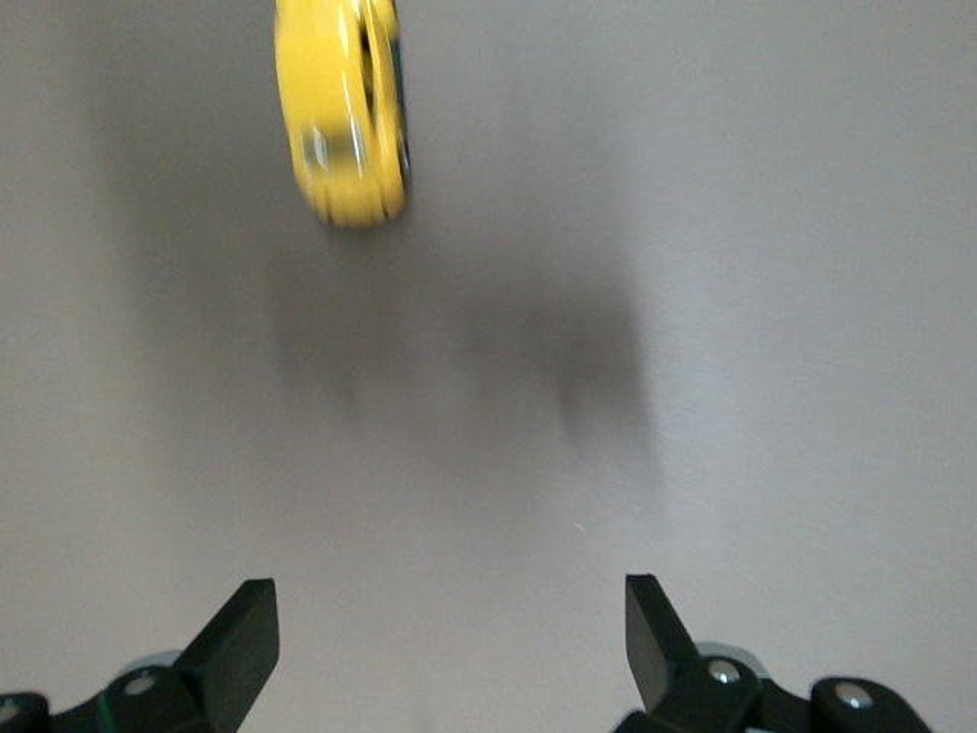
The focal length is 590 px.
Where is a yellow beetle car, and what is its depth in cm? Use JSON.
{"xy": [338, 49], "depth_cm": 22.5}
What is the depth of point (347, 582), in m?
0.286
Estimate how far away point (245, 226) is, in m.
0.275
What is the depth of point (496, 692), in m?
0.280
